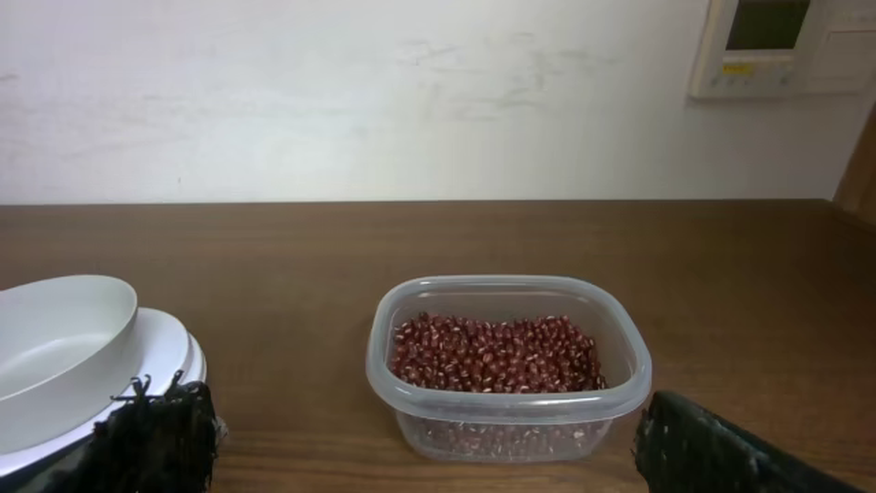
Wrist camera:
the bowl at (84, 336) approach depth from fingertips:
18.2 cm
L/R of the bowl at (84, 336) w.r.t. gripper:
Left
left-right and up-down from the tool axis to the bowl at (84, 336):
24.8 cm left and 11.6 cm down
